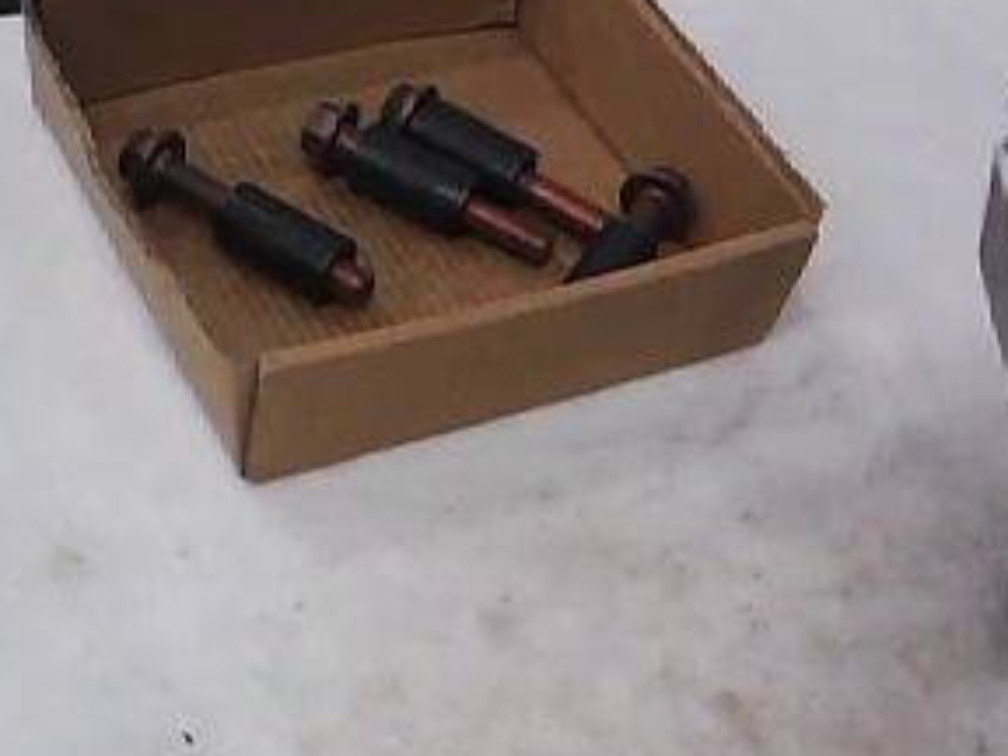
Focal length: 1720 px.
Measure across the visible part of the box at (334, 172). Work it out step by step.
Real size ≈ 16.6 cm
Opposite edges: (111, 234), (711, 69)
Size in the image = √((711 - 111)² + (234 - 69)²) = 622 px
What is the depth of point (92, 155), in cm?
42.3
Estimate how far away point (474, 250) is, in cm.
46.2
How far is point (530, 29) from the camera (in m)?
0.52
